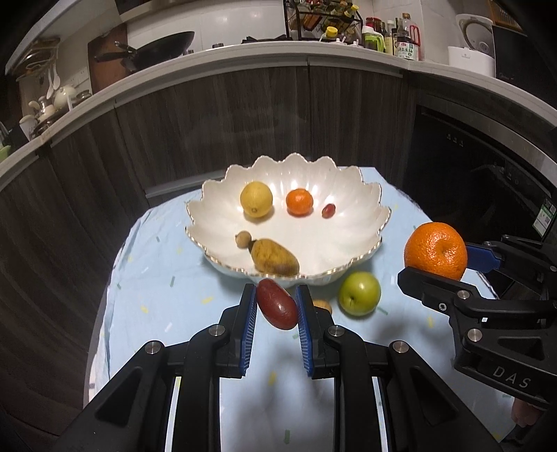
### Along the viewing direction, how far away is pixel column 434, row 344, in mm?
Roughly 170 millimeters.

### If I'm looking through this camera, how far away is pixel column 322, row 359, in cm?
Roughly 6.8 centimeters.

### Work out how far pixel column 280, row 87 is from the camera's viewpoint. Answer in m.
Roughly 0.503 meters.

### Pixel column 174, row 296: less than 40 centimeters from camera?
Yes.

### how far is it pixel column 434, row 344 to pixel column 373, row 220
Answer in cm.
Roughly 18.2 centimeters.

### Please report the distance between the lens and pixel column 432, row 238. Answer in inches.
Roughly 4.1 inches.

